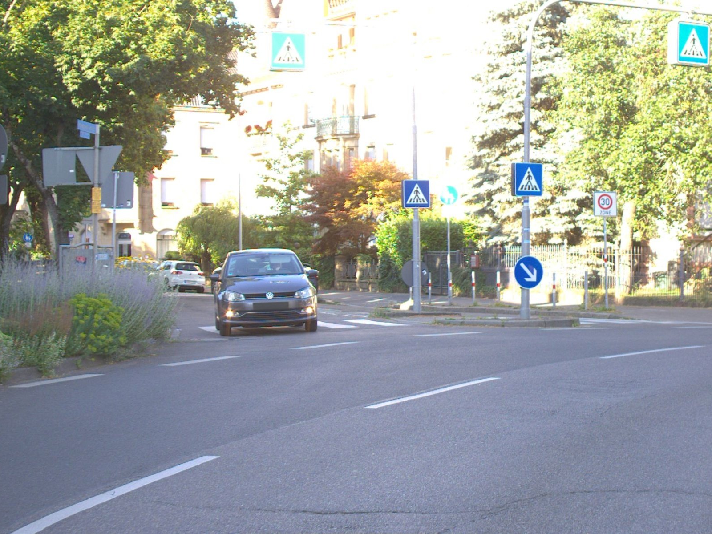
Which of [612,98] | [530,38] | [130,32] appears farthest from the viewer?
[530,38]

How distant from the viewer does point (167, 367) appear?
17.9 metres

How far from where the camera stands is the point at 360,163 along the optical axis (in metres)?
75.8

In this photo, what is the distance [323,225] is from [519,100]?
90.2 ft

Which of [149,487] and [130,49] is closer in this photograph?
[149,487]

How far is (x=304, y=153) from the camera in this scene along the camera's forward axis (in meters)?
73.6

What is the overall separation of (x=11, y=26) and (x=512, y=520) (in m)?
33.1

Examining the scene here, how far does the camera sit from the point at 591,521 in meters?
7.95

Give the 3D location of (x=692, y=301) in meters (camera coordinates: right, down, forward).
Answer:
(8.42, 0.85, 38.20)

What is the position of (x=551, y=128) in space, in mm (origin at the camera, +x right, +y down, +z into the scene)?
(5323, -3739, 41455)

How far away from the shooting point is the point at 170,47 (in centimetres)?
3603

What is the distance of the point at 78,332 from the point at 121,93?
69.9 ft

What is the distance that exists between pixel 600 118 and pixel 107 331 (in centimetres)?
2354

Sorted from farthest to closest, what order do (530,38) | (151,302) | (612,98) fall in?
(530,38)
(612,98)
(151,302)

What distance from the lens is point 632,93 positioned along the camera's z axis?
40017 millimetres

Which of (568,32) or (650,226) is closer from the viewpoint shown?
(650,226)

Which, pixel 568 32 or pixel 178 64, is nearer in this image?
pixel 178 64

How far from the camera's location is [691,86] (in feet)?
124

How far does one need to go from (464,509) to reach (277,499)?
1061 mm

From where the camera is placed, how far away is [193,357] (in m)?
19.2

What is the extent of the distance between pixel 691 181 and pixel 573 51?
9609 mm

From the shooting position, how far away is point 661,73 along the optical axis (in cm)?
4050

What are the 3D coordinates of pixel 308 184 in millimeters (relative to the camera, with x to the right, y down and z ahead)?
(-2253, -3893, 72811)
